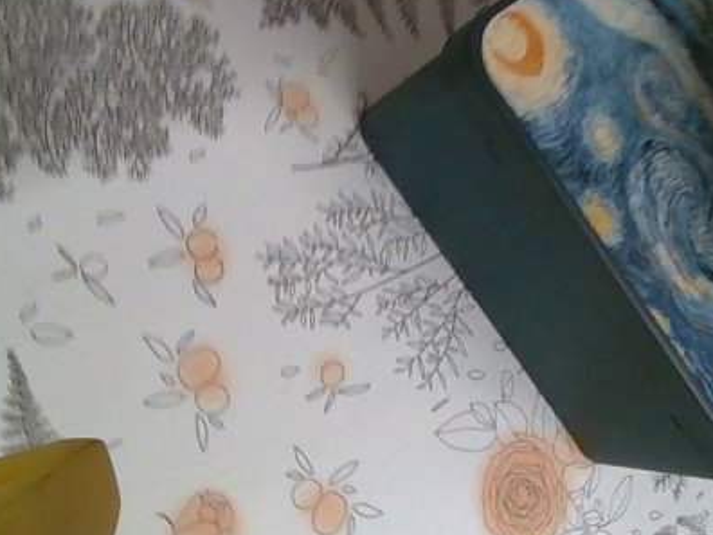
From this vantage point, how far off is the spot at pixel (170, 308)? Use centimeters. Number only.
21.4
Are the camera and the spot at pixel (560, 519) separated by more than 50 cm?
no
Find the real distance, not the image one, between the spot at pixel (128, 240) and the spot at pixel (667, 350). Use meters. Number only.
0.160
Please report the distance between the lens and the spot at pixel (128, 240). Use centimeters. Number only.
21.2
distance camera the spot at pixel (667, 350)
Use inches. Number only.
7.8
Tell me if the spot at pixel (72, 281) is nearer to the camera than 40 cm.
yes
